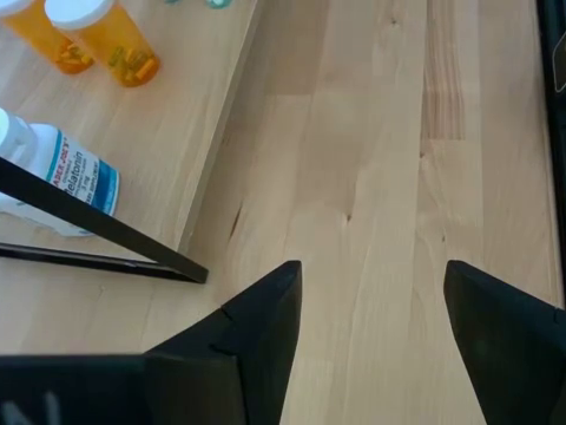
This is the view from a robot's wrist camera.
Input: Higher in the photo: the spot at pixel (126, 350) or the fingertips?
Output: The fingertips.
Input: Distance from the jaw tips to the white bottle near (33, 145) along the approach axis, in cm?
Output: 10.7 cm.
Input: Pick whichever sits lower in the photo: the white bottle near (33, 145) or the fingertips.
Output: The fingertips.
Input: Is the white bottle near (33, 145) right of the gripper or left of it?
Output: Left.
